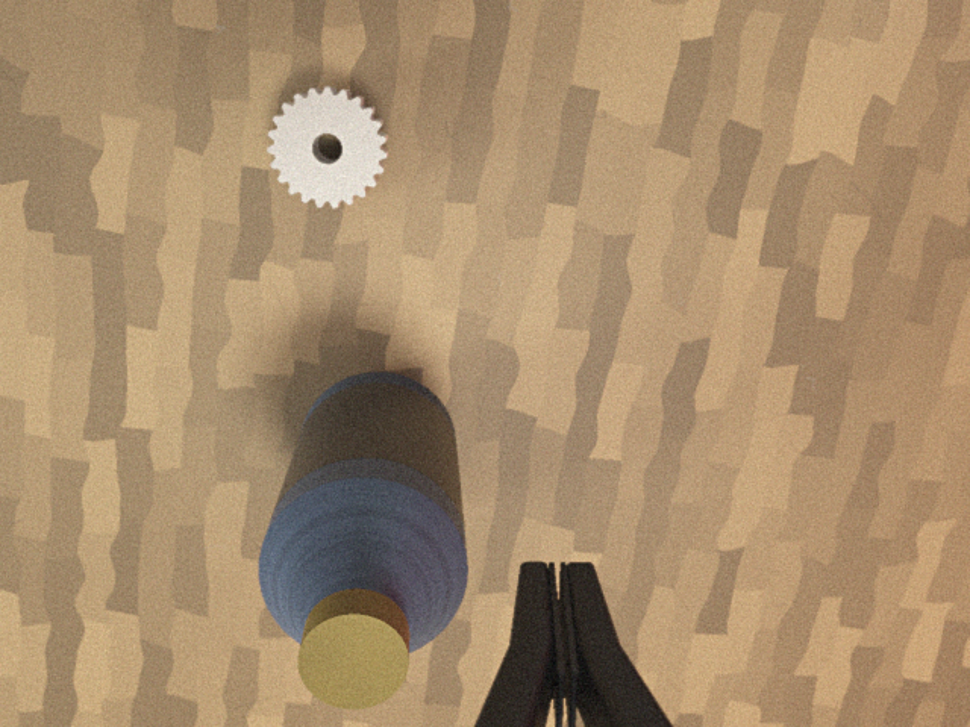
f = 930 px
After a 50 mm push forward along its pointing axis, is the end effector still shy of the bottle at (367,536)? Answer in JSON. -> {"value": true}
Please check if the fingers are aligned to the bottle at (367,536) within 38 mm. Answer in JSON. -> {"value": false}
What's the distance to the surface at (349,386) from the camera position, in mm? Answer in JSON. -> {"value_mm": 375}
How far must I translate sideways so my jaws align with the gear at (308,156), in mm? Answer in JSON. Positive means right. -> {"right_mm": -78}
